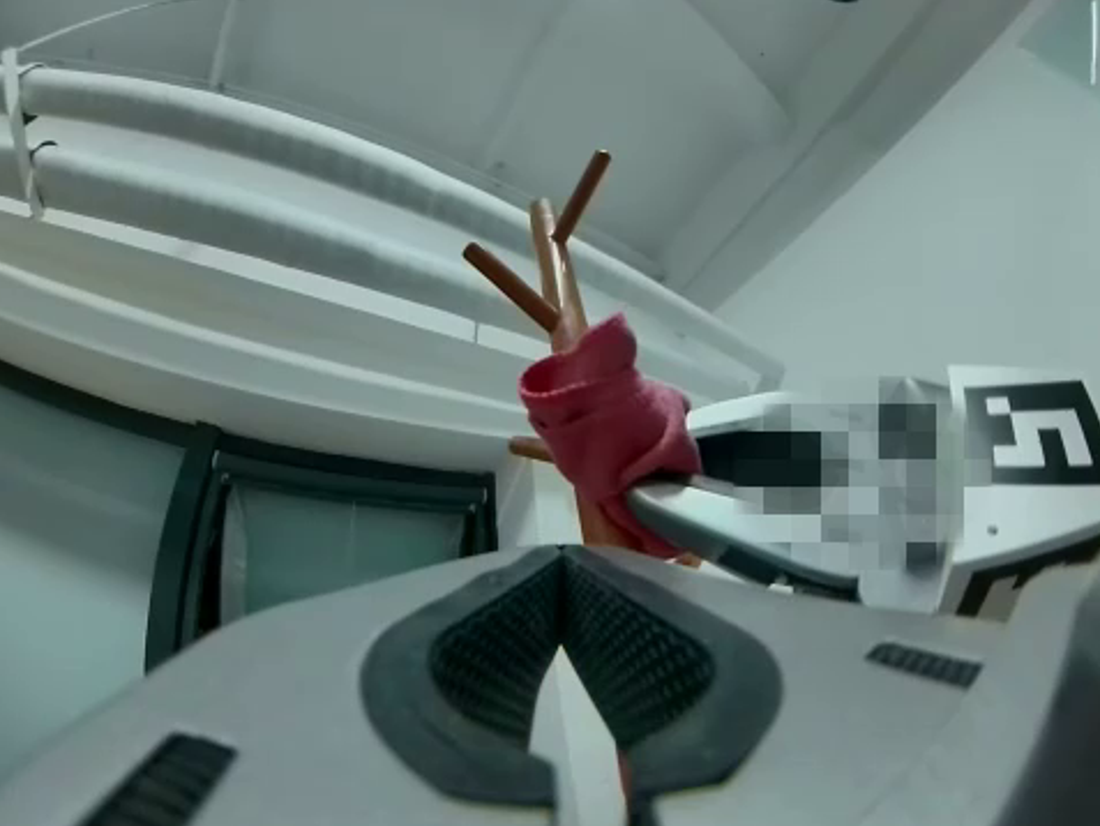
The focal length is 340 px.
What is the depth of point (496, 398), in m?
1.07
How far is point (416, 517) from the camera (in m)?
1.05
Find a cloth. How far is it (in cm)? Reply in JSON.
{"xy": [612, 427], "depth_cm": 13.2}
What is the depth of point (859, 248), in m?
1.06
